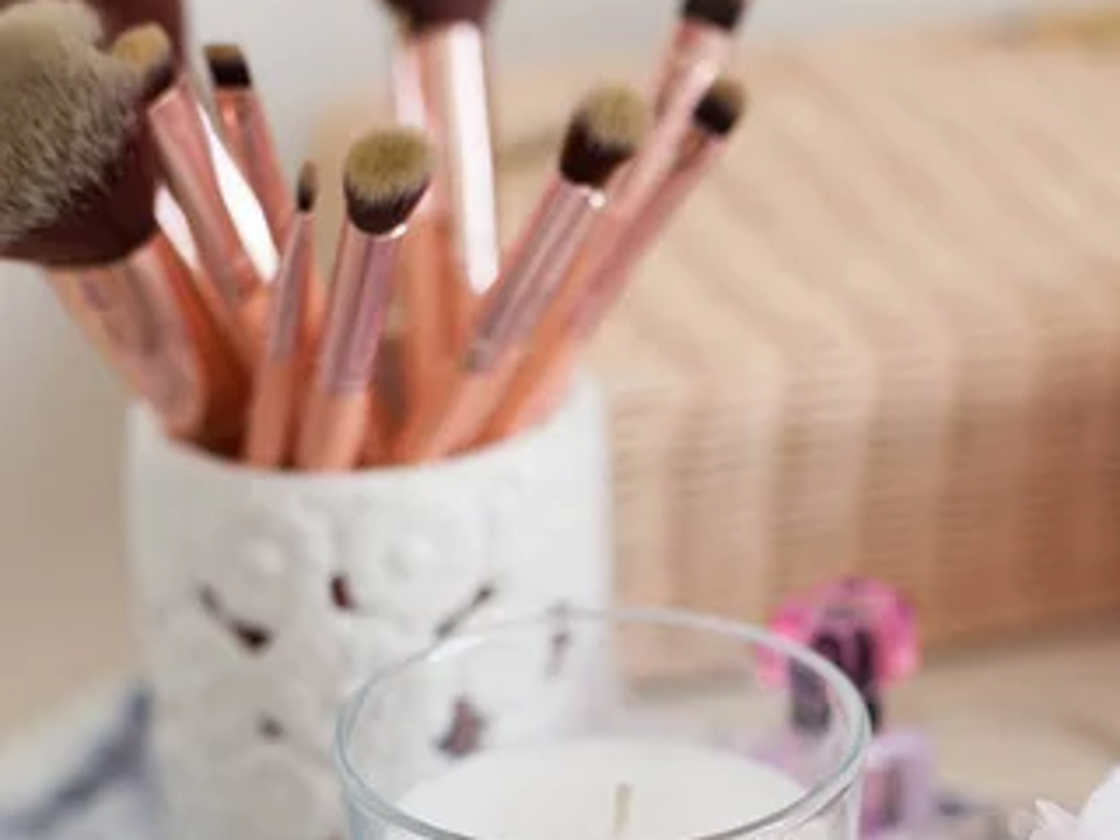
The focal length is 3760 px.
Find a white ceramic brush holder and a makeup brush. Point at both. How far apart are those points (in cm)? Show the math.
White ceramic brush holder: at (330, 621), depth ≈ 67.4 cm
Makeup brush: at (446, 106), depth ≈ 68.1 cm
Offset in the image plane ≈ 9.6 cm
Depth offset = 68.1 - 67.4 = 0.7 cm
Distance = √(offset in the image plane² + depth offset²) = √(9.6² + 0.7²) = 9.6 cm
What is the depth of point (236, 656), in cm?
68.3
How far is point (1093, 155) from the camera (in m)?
0.873
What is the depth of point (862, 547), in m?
0.790
